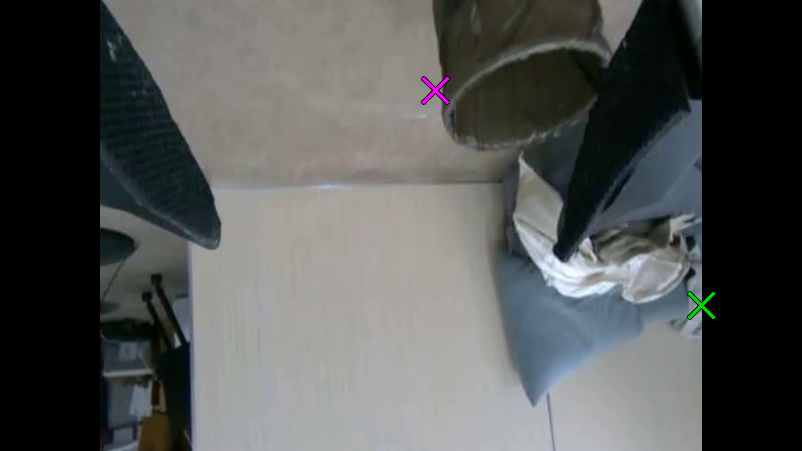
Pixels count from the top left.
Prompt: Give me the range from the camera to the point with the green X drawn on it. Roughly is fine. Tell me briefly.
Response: Roughly 6 feet.

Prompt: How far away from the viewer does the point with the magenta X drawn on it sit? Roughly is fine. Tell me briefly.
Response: Maybe 3 feet.

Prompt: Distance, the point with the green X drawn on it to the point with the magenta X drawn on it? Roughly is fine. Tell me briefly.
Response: Roughly 5 feet.

